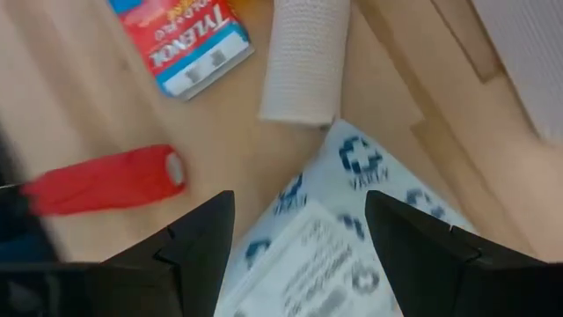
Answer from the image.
The Euclidean distance from the gripper fingertips to the pack at (188, 34) is 16.6 centimetres.
